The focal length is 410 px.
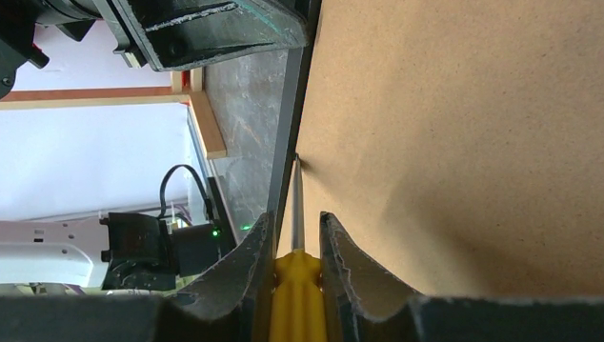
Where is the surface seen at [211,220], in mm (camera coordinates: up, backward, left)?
(-66, -550, 120)

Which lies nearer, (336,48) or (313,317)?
(313,317)

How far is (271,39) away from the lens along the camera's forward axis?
0.650 feet

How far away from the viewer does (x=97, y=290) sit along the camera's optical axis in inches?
18.11

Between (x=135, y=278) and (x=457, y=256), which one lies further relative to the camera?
(x=135, y=278)

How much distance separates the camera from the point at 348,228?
0.184 metres

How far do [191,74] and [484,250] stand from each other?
515mm

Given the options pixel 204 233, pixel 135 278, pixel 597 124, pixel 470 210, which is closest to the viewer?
pixel 597 124

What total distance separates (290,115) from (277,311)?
13.5 centimetres

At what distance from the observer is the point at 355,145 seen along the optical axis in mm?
168

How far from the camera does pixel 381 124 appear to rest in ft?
0.487

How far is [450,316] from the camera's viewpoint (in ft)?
0.107

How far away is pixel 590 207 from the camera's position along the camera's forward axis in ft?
0.272

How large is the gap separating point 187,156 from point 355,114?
27.43 inches

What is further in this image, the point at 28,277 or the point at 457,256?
the point at 28,277

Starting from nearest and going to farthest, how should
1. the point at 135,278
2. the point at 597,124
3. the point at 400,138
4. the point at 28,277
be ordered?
the point at 597,124, the point at 400,138, the point at 28,277, the point at 135,278

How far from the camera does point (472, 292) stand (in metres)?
0.117

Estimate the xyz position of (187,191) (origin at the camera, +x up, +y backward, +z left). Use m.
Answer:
(-0.041, -0.802, 0.223)

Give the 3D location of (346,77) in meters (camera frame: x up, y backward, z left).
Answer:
(0.038, -0.168, -0.018)

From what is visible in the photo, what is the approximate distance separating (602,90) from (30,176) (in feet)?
2.785

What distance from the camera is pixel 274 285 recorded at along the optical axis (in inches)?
4.25

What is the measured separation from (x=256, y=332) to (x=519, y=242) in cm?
7.0

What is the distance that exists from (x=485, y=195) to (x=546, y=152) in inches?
0.84
